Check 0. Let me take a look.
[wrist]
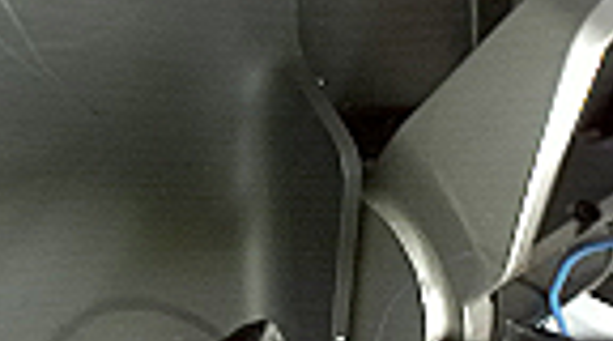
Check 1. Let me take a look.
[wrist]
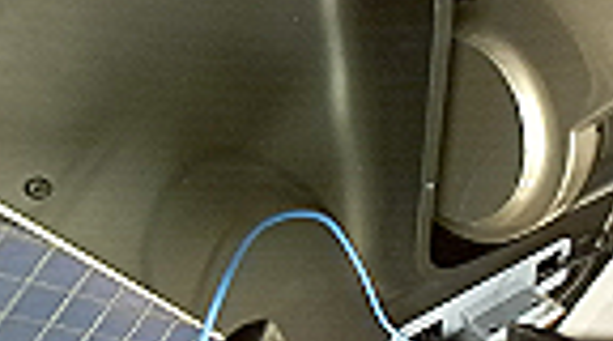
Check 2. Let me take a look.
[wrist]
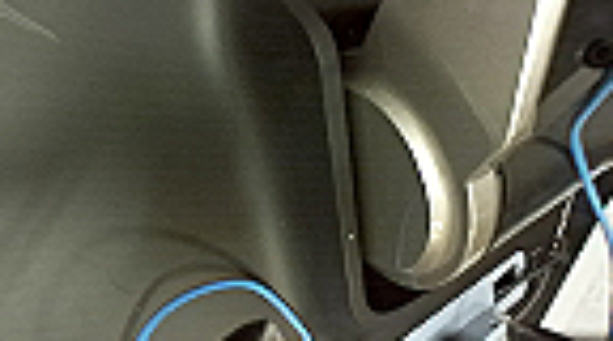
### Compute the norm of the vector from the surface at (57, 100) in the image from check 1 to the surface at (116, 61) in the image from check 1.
2.7cm

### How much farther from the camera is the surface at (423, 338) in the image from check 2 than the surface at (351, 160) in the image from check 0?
13.1cm

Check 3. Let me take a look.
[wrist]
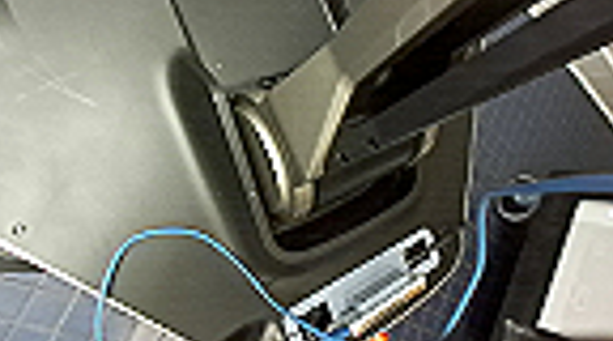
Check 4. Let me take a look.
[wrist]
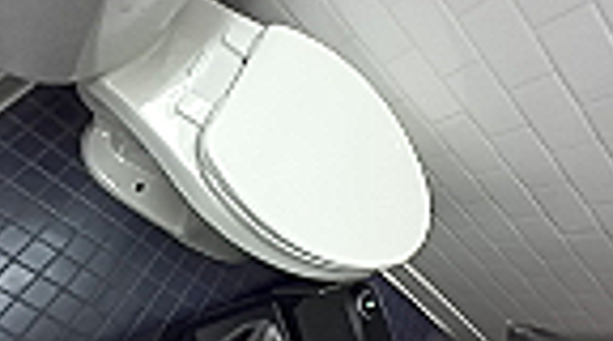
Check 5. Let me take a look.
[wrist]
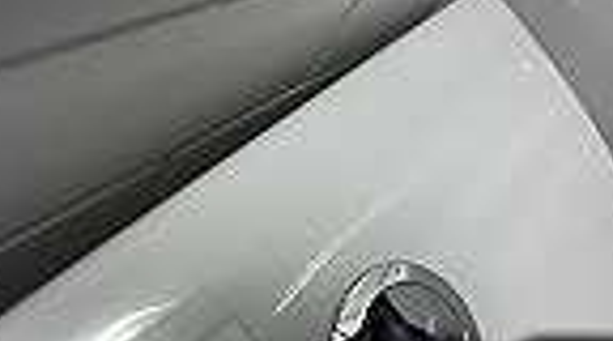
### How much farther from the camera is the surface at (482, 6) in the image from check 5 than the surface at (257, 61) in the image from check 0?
5.7cm

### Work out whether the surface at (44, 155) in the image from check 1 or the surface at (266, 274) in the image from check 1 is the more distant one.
The surface at (266, 274) in the image from check 1

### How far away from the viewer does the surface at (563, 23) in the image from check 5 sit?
26.5cm

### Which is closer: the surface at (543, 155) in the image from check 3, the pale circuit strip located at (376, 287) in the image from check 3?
The pale circuit strip located at (376, 287) in the image from check 3

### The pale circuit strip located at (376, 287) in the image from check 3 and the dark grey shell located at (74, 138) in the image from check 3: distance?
33.4cm

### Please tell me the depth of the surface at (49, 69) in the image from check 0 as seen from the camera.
14.0cm

